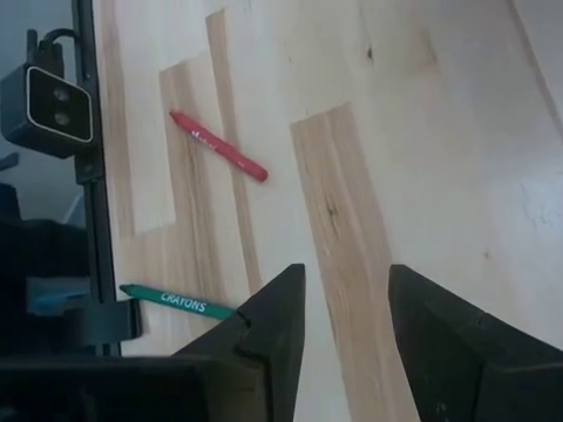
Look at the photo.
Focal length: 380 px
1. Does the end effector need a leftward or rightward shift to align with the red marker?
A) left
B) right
A)
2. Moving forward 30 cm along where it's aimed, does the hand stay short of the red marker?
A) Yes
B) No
B)
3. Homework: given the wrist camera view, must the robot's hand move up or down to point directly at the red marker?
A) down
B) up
B)
